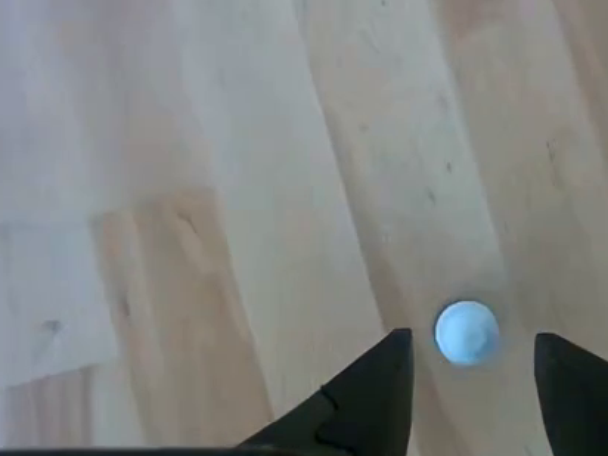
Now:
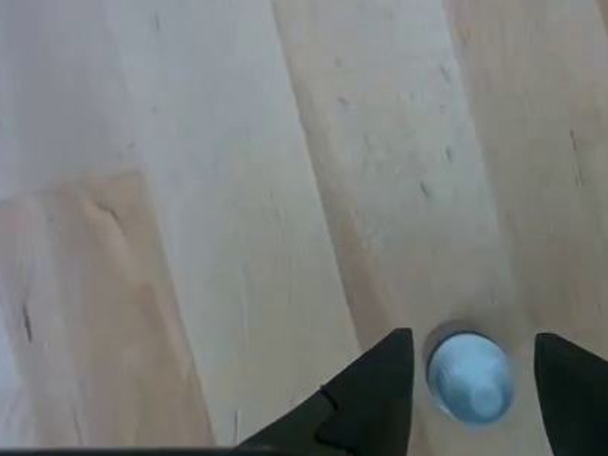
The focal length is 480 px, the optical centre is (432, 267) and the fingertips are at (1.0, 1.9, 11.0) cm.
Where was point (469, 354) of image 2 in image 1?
[469, 316]
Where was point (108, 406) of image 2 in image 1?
[186, 373]
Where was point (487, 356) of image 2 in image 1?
[484, 318]
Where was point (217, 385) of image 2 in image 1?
[270, 354]
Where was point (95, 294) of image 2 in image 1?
[175, 283]
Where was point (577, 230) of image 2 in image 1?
[556, 225]
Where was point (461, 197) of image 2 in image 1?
[459, 202]
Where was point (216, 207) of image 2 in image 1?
[268, 213]
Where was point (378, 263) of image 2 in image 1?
[395, 254]
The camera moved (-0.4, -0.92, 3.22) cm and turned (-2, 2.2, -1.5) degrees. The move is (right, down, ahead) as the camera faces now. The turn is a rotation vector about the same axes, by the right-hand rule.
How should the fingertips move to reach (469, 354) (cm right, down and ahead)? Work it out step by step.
Same point in image 1: (469, 316)
Lens distortion: small
Corrected for the turn = (469, 316) rotated by (2, -2.2, 1.5) degrees = (449, 300)
Disparity in y = 300 - 354 = -54 px
Pixels from centre = 300 - 267 = 33 px
Depth = (focal length * move down - pixels from centre * move ahead) / disparity = (480 * (-0.92) - 33 * 3.22) / (-54) = (-441.6 - 106.26) / (-54) = -547.86 / (-54) = 10.1 cm
Right of the camera = (x - centre x) * depth / focal length = (469 - 432) * 10.1 / 480 = 0.8 cm
Down from the camera = (y - centre y) * depth / focal length = (354 - 267) * 10.1 / 480 = 1.8 cm
Offset = (right, down, depth) - fingertips = (0.8, 1.8, 10.1) - (1.0, 1.9, 11.0) = (-0.2, -0.1, -0.9) cm
Would the fingertips close on that exact spot? yes
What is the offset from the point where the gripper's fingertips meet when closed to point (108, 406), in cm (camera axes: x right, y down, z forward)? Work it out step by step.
Same point in image 1: (186, 373)
Lens distortion: small
Corrected for the turn = (186, 373) rotated by (2, -2.2, 1.5) degrees = (162, 351)
Disparity in y = 351 - 406 = -55 px
Pixels from centre = 351 - 267 = 84 px
Depth = (focal length * move down - pixels from centre * move ahead) / disparity = (480 * (-0.92) - 84 * 3.22) / (-55) = (-441.6 - 270.48) / (-55) = -712.08 / (-55) = 12.9 cm
Right of the camera = (x - centre x) * depth / focal length = (108 - 432) * 12.9 / 480 = -8.7 cm
Down from the camera = (y - centre y) * depth / focal length = (406 - 267) * 12.9 / 480 = 3.7 cm
Offset = (right, down, depth) - fingertips = (-8.7, 3.7, 12.9) - (1.0, 1.9, 11.0) = (-9.7, 1.8, 1.9) cm
Would the fingertips close on that exact spot? no
